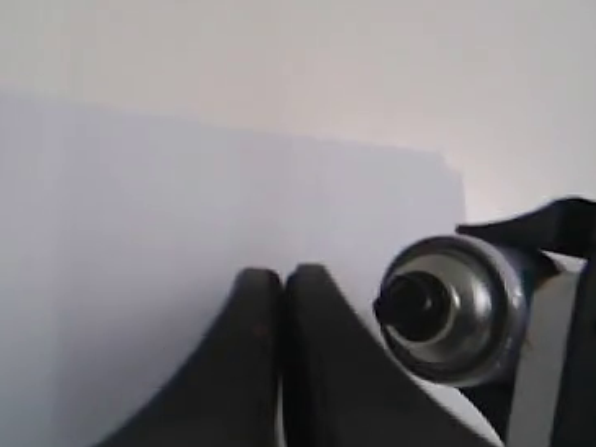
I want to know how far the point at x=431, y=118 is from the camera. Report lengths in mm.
Its depth is about 518 mm.
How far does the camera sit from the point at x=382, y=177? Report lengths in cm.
Its depth is about 48.6 cm.
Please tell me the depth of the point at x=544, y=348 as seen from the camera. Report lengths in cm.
Roughly 26.8 cm.
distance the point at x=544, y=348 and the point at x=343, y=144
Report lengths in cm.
Roughly 23.0 cm.
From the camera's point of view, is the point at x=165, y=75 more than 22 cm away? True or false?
True.
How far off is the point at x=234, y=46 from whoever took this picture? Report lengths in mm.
The point at x=234, y=46 sits about 446 mm away.
